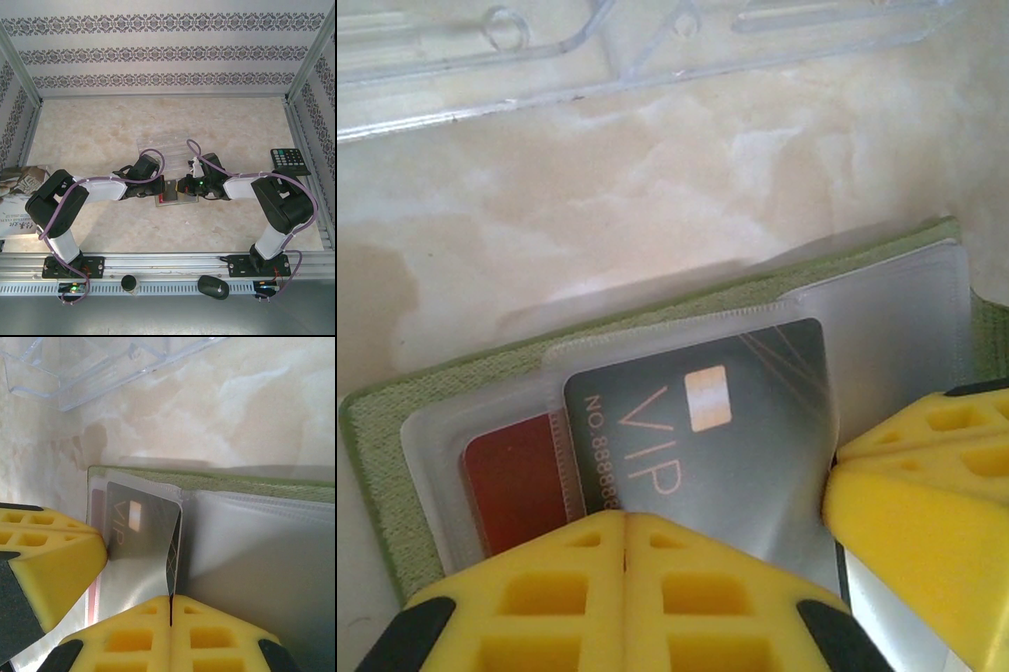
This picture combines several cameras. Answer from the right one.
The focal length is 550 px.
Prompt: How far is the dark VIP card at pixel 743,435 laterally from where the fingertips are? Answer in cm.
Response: Right by 2.2cm.

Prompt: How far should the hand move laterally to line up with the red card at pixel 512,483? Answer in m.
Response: Left by 0.018m.

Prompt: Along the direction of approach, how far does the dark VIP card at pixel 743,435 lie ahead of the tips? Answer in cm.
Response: 1.6cm.

